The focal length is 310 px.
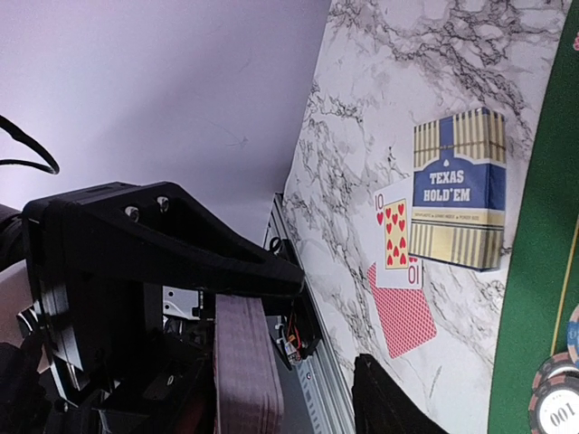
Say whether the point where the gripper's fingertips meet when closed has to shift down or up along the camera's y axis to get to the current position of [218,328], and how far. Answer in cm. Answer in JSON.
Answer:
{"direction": "up", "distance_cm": 2.2}

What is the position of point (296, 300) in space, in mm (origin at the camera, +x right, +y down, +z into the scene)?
(20, 122, 434)

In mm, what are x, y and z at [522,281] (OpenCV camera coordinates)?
(126, 35, 128)

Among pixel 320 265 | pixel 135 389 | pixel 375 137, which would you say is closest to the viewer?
pixel 135 389

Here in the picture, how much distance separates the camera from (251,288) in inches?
3.79

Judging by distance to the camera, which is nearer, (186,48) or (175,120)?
(186,48)

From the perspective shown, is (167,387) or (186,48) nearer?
(167,387)

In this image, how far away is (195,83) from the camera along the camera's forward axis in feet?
1.509

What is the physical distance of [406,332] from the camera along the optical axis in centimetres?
21.9

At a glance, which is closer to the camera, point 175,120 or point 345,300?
point 345,300

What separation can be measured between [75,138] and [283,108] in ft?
1.243

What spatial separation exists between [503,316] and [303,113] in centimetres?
45.7

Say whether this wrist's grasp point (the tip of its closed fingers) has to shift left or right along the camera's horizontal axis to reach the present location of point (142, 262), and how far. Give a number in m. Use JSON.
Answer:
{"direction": "left", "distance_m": 0.044}

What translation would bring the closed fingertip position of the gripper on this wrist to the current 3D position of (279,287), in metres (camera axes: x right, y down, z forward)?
(-0.002, -0.029, 0.005)

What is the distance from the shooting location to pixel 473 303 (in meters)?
0.161

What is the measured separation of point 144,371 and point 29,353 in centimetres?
7.3

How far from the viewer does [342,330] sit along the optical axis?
1.047 feet

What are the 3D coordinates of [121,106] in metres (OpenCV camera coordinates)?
(-0.268, -0.181, 0.453)

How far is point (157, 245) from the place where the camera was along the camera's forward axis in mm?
88

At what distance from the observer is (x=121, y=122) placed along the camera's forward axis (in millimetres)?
471

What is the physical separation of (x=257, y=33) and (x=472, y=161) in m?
0.401

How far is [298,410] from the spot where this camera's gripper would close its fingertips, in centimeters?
41.5

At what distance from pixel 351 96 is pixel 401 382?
0.294 m

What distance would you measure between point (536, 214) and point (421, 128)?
3.81 inches

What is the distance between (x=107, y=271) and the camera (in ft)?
0.286

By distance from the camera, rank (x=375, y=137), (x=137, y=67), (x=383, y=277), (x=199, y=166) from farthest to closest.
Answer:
(x=199, y=166) → (x=137, y=67) → (x=375, y=137) → (x=383, y=277)

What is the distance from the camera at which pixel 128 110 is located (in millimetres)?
460
